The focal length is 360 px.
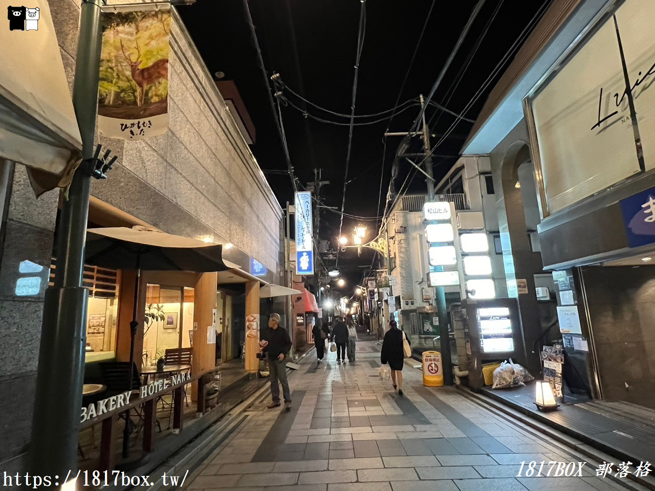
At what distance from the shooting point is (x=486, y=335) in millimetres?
9633

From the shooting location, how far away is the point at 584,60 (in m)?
6.96

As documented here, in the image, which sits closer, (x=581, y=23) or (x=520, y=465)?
(x=520, y=465)

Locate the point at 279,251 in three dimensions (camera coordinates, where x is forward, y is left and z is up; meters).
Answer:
(19.83, 2.68, -0.31)

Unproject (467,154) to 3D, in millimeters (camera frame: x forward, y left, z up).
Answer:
(12492, -4886, 3162)

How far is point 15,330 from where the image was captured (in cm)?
346

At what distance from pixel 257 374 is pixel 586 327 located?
30.9 ft

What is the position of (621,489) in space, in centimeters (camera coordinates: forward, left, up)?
(396, -325, -270)

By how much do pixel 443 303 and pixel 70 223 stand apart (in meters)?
9.79

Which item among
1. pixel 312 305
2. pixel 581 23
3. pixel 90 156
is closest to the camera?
pixel 90 156

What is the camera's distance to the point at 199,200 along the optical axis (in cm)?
866

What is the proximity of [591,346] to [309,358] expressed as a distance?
559 inches

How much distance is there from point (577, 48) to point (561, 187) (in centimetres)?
274

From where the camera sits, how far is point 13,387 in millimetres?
3387

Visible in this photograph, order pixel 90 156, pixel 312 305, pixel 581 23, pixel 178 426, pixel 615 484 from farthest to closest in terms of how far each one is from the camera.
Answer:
1. pixel 312 305
2. pixel 581 23
3. pixel 178 426
4. pixel 615 484
5. pixel 90 156

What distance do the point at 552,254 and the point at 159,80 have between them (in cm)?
820

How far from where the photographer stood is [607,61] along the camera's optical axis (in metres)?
6.39

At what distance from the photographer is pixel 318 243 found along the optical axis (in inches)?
1086

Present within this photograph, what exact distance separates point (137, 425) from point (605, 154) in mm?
9626

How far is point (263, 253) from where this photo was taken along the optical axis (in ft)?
50.7

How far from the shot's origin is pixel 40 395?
249 centimetres

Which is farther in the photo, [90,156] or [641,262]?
[641,262]
